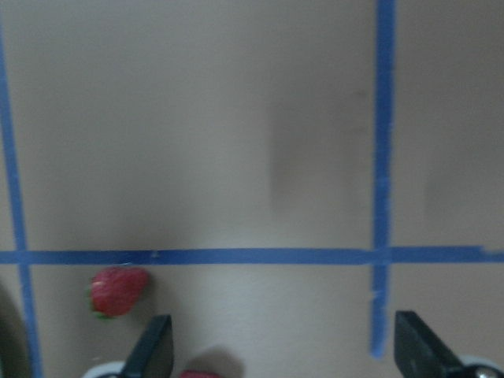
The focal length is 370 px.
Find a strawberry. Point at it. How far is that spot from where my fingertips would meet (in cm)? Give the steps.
Where the fingertips would meet: at (280, 321), depth: about 16.0 cm
Strawberry: at (118, 287), depth: about 23.7 cm
Ahead = object depth - fingertip depth = 23.7 - 16.0 = 7.7 cm
Right of the fingertips: about -9.9 cm
Down from the fingertips: about 0.5 cm
Total distance = sqrt(ahead^2 + right^2 + down^2) = sqrt(7.7^2 + (-9.9)^2 + 0.5^2) = 12.6 cm
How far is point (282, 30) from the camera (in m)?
0.21
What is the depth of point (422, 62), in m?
0.20
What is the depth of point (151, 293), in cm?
25.3
